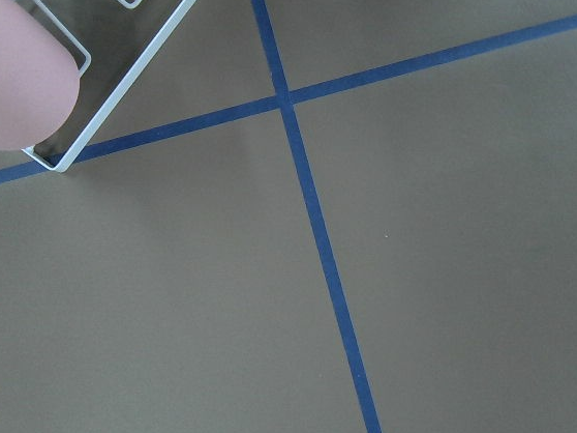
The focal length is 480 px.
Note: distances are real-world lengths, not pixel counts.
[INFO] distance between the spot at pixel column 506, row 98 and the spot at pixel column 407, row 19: 0.093 metres
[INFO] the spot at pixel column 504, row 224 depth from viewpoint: 0.351 metres
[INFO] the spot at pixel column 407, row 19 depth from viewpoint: 0.355 metres
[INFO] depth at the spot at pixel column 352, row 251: 0.352 metres
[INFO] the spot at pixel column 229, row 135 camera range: 0.355 metres
